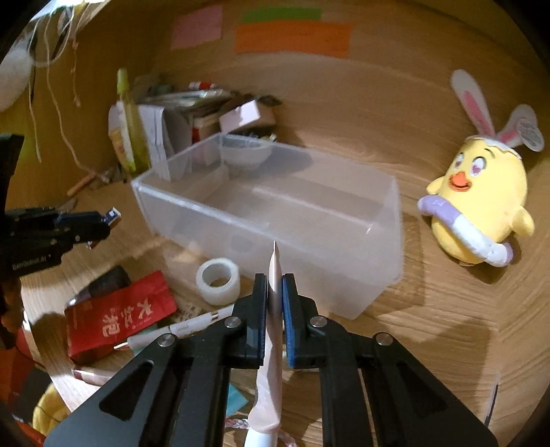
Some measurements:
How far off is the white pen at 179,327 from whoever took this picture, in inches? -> ~5.4 in
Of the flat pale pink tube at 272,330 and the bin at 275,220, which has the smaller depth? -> the flat pale pink tube
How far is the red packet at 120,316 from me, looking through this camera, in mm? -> ~139 mm
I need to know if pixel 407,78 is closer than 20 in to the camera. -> yes
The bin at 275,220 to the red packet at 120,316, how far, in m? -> ~0.204 m
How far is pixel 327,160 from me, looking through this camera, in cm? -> ~24.6 cm
